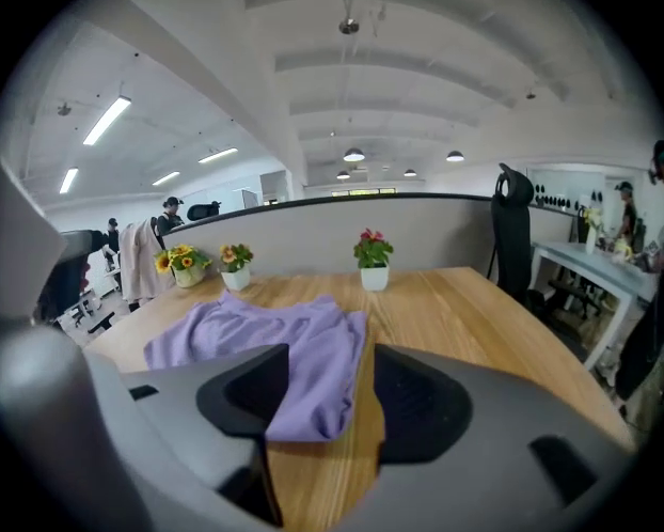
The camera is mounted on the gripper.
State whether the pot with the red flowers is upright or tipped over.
Upright
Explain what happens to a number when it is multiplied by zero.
The result is always zero, whatever the number was.
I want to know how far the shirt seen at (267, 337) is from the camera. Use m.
0.246
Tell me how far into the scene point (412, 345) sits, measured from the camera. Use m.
0.230
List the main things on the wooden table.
A purple garment and three potted flower arrangements
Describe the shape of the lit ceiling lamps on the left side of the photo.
They are long, straight and narrow, like bars.
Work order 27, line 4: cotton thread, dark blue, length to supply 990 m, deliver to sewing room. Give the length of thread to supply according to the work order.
990 m
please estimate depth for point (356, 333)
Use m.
0.242
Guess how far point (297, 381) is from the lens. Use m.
0.176
